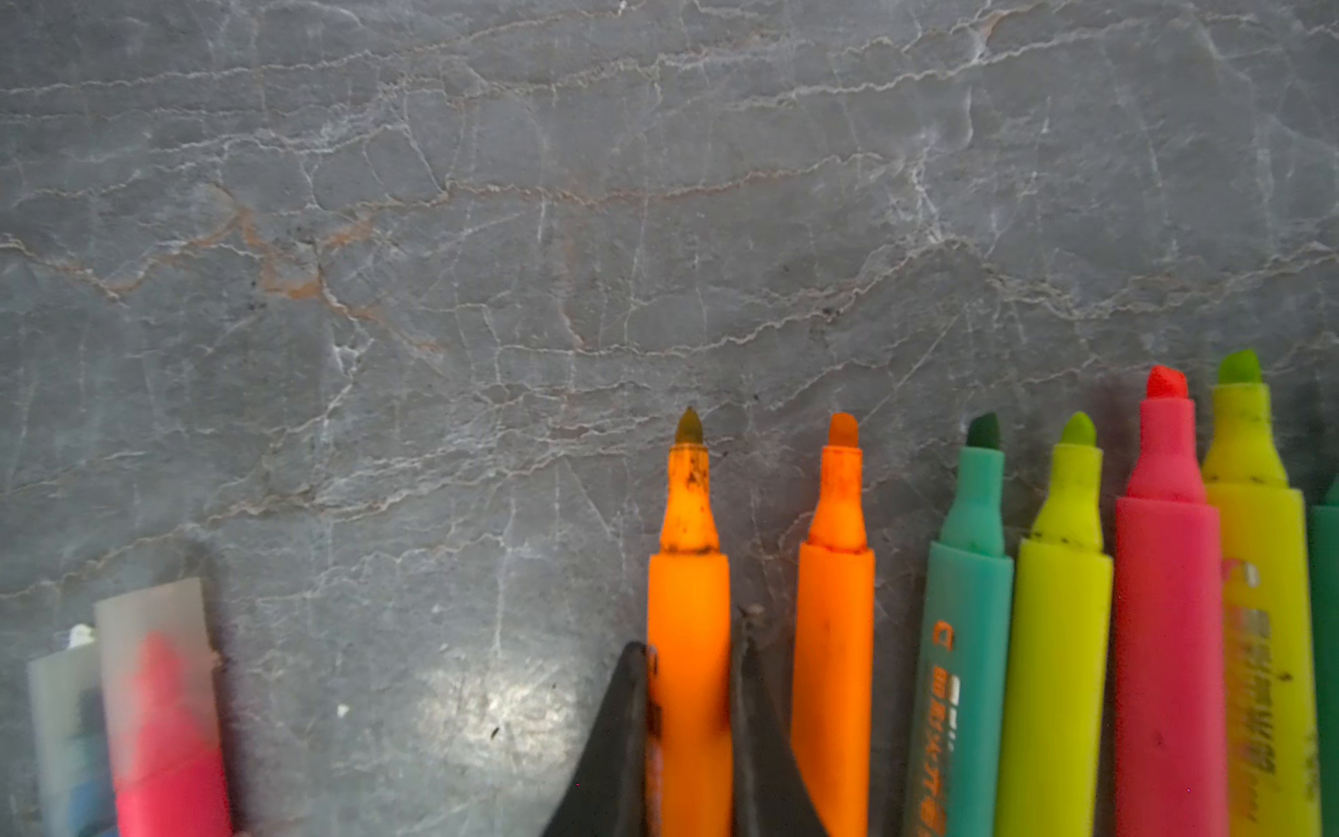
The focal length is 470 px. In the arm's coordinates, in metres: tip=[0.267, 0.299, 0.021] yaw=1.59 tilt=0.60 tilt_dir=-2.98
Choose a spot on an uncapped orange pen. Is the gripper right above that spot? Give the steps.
Uncapped orange pen: pixel (689, 593)
Spot straight below the gripper: (681, 672)
Error right in the image ~ 0.003 m
Error up in the image ~ 0.018 m
Image right, in the arm's axes = (cos(yaw), sin(yaw)) = (cos(1.59), sin(1.59)) = (-0.019, 1.000)
Image up, in the arm's axes = (-sin(yaw), cos(yaw)) = (-1.000, -0.019)
Move = error right * image right + error up * image up = 0.003 * (-0.019, 1.000) + 0.018 * (-1.000, -0.019) = (-0.018, 0.003) m
New position = tip + move = (0.267, 0.299) + (-0.018, 0.003) = (0.249, 0.302) m
Distance to move = sqrt((-0.018)**2 + 0.003**2) = 0.018 m
Lined up (within 0.02 m)? 0.018 < 0.02, so yes
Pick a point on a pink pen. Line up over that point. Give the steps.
Pink pen: pixel (169, 761)
Spot straight below the gripper: (681, 672)
Error right in the image ~ -0.101 m
Error up in the image ~ -0.016 m
Image right, in the arm's axes = (cos(yaw), sin(yaw)) = (cos(1.59), sin(1.59)) = (-0.019, 1.000)
Image up, in the arm's axes = (-sin(yaw), cos(yaw)) = (-1.000, -0.019)
Move = error right * image right + error up * image up = -0.101 * (-0.019, 1.000) + (-0.016) * (-1.000, -0.019) = (0.018, -0.101) m
New position = tip + move = (0.267, 0.299) + (0.018, -0.101) = (0.285, 0.198) m
Distance to move = sqrt(0.018**2 + (-0.101)**2) = 0.103 m
Lined up before moving (within 0.02 m)? 0.103 >= 0.02, so no
